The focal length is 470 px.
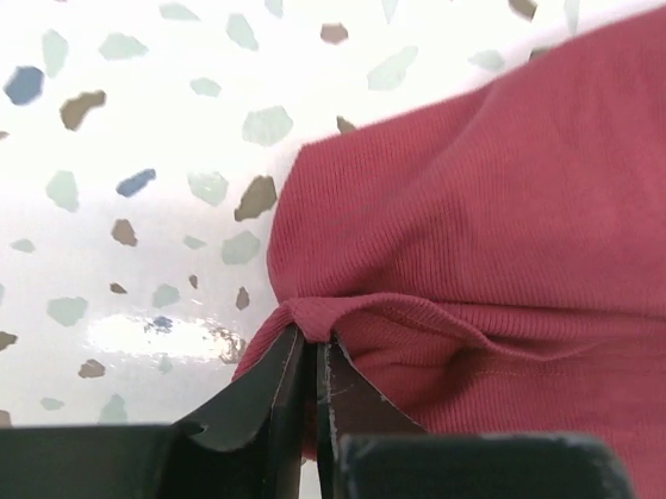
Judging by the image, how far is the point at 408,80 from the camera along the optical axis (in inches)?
6.95

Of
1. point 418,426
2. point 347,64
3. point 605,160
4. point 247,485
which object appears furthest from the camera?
point 347,64

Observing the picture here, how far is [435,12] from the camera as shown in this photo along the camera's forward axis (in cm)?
17.5

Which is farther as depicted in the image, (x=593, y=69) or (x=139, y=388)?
(x=139, y=388)

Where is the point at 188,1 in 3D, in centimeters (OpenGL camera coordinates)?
(-5.3, 9.2, -17.3)

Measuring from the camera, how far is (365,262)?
0.154 m

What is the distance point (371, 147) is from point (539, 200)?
2.41 inches

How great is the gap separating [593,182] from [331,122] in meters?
0.094

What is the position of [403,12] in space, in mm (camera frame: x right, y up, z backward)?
(26, 89, -175)

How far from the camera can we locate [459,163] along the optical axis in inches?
5.95

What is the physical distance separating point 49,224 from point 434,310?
0.147 metres

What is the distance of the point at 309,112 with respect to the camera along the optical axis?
0.177 meters

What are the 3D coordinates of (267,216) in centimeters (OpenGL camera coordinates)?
(-2.5, 1.3, -17.9)

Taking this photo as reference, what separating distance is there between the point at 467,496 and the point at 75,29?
20.3cm

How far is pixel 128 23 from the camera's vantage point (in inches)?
6.83

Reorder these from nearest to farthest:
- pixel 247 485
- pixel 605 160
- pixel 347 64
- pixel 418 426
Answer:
pixel 247 485 → pixel 418 426 → pixel 605 160 → pixel 347 64

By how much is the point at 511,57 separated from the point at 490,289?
9.1cm

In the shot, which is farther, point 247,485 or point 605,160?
point 605,160

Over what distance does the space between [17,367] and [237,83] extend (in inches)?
5.50

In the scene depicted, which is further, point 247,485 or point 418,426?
point 418,426

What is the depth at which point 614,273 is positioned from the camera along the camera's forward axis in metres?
0.148

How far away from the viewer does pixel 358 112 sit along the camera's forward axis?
177mm

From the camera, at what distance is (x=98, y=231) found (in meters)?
0.178
